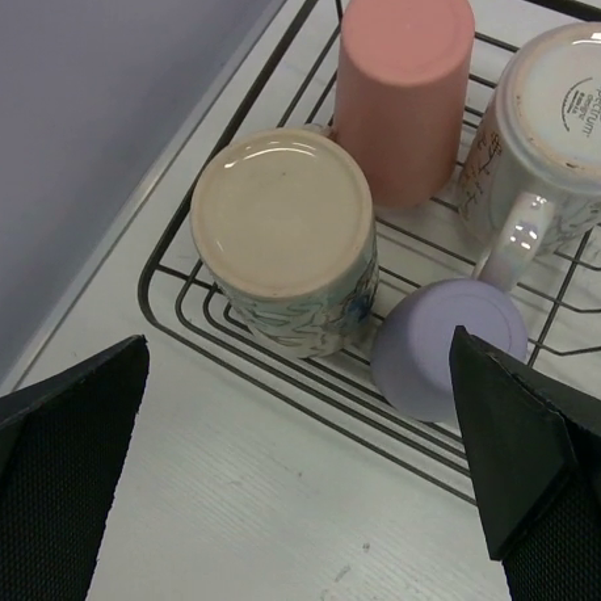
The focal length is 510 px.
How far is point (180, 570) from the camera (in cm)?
33.1
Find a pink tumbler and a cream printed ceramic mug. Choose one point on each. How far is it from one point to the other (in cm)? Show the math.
Pink tumbler: at (410, 22), depth: about 23.0 cm
Cream printed ceramic mug: at (587, 121), depth: about 22.5 cm
Gap across the image: about 9.1 cm
Depth gap = 23.0 - 22.5 = 0.5 cm
Straight-line distance = sqrt(gap across the image^2 + depth gap^2) = sqrt(9.1^2 + 0.5^2) = 9.1 cm
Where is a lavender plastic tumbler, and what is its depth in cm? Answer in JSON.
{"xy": [410, 358], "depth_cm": 22.5}
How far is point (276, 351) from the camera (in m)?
0.354
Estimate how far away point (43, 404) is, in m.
0.097
